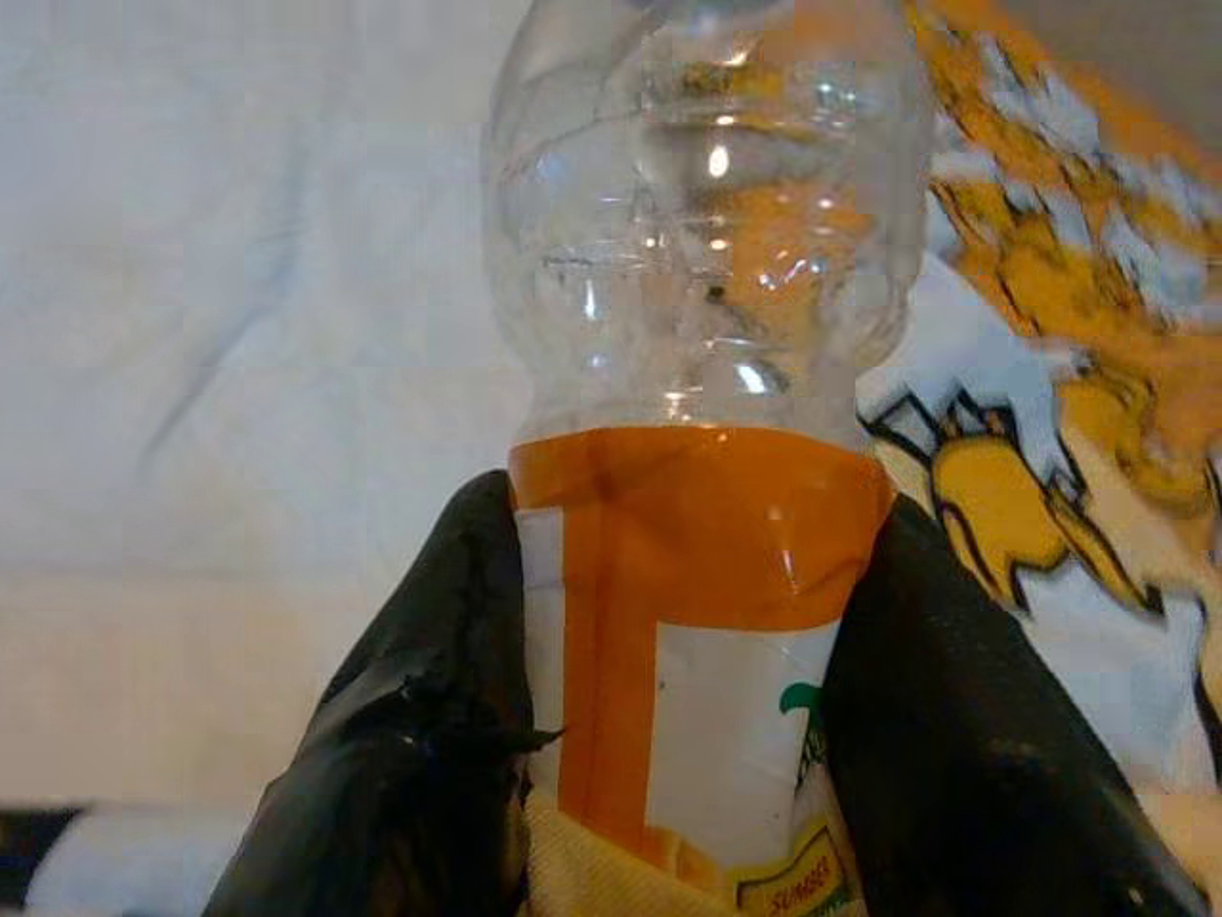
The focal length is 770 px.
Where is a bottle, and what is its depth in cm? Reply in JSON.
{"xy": [646, 230], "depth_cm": 8.3}
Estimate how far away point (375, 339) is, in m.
0.280
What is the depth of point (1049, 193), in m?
0.610
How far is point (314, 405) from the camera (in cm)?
25.4
